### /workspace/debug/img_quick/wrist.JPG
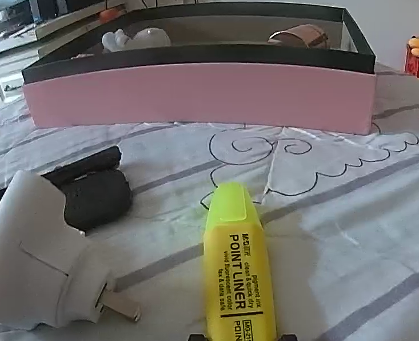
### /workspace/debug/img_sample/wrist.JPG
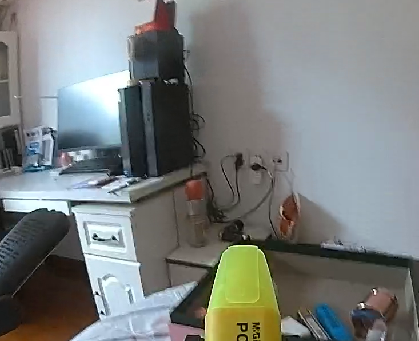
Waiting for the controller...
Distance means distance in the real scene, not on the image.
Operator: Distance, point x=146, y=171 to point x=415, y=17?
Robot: 122.0 cm.
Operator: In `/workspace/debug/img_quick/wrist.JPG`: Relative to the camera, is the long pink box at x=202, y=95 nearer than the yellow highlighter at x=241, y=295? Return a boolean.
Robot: False
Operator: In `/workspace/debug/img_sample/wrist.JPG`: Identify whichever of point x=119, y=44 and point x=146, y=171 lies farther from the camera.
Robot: Point x=119, y=44.
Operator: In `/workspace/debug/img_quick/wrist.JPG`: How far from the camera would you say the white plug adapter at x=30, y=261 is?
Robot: 11.5 cm.
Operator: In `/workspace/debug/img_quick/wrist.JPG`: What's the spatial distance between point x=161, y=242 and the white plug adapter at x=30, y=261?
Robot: 6.3 cm.
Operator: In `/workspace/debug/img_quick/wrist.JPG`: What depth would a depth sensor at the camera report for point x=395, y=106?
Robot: 26.6 cm.
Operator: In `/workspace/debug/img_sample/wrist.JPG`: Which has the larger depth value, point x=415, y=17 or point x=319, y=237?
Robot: Point x=319, y=237.
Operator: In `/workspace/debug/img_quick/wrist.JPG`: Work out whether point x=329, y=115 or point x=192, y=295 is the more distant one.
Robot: Point x=329, y=115.
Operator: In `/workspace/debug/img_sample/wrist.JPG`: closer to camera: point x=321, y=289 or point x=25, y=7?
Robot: Point x=321, y=289.
